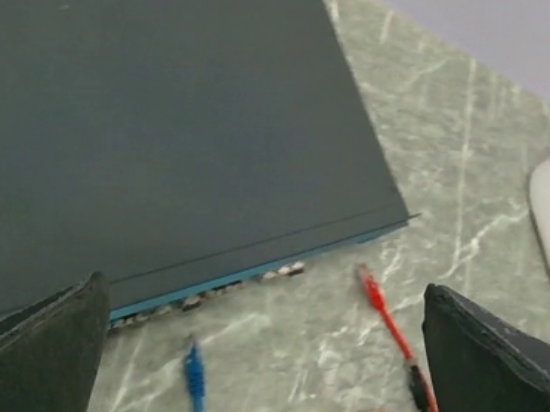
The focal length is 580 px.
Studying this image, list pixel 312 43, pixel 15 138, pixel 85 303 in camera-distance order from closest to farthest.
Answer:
pixel 85 303 < pixel 15 138 < pixel 312 43

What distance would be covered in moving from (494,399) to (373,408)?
0.407 m

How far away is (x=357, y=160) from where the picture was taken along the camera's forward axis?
1.647 ft

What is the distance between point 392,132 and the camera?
2.014 feet

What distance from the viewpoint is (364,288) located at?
516mm

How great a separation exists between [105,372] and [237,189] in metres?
0.153

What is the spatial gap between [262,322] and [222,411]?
0.244 ft

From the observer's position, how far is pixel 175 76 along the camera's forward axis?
16.65 inches

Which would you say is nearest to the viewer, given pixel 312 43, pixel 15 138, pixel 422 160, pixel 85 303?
pixel 85 303

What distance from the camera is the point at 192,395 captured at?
39.3 centimetres

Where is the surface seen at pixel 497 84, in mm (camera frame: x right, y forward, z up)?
(299, 775, 163)

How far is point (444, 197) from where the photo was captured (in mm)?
627

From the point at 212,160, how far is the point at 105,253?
0.352 feet

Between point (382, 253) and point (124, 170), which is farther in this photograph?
point (382, 253)

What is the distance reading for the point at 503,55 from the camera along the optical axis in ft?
2.523

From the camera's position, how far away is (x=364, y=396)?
1.560 feet

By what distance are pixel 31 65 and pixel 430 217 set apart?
40.7 cm

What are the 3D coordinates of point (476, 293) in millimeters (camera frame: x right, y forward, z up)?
(214, 605, -92)

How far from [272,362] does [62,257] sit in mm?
182

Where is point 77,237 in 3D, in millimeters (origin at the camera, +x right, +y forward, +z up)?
(-116, 344, -19)

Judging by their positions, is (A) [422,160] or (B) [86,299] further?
(A) [422,160]

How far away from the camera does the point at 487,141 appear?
71.4 cm

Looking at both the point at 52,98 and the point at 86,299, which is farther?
the point at 52,98
